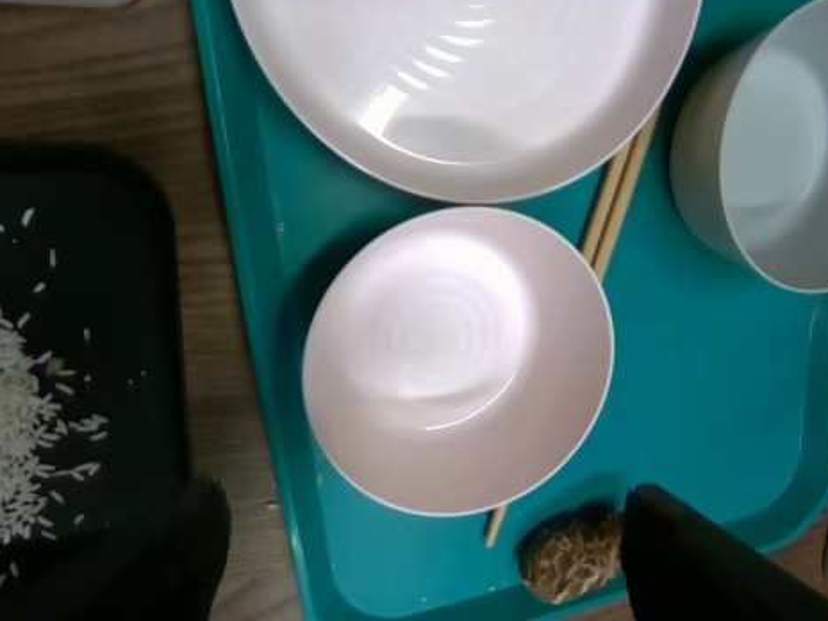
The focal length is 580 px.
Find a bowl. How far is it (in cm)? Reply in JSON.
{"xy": [459, 350], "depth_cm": 25.4}
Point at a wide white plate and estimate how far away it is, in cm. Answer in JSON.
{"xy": [475, 84], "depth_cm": 23.4}
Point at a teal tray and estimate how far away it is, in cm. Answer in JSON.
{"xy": [721, 425], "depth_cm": 31.3}
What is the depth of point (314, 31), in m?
0.213
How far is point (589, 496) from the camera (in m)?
0.301
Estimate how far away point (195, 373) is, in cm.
23.7
